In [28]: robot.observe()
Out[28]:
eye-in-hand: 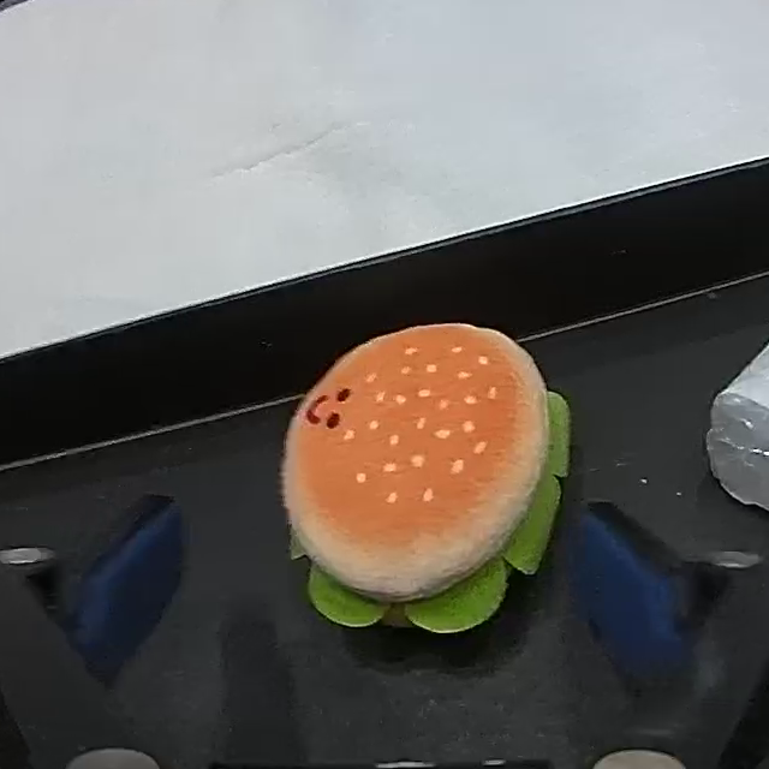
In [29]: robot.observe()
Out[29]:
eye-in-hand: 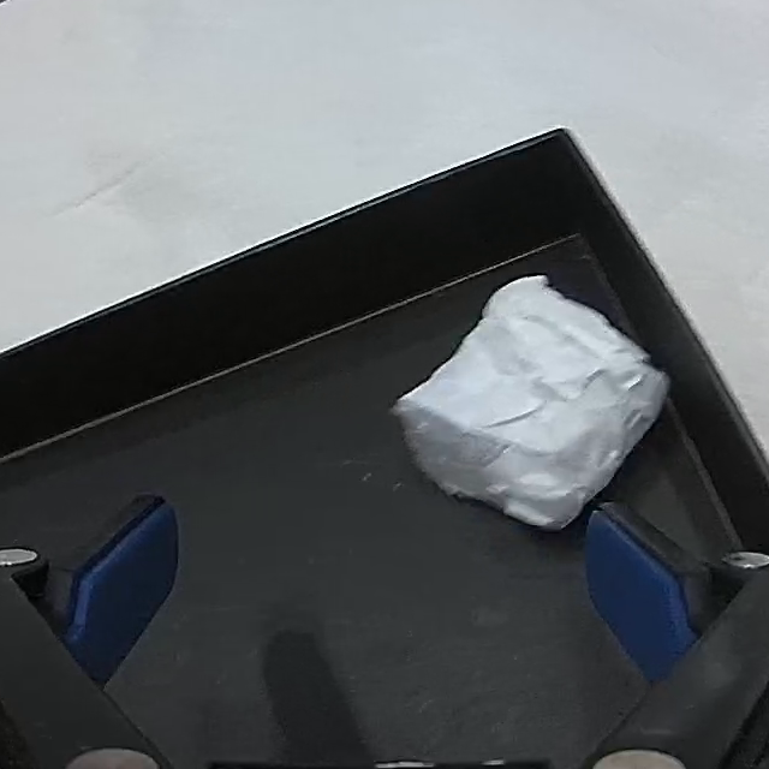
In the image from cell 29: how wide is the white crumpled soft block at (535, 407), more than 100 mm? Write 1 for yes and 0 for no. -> 0
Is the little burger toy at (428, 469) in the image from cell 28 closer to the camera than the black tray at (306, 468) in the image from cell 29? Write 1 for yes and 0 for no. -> 1
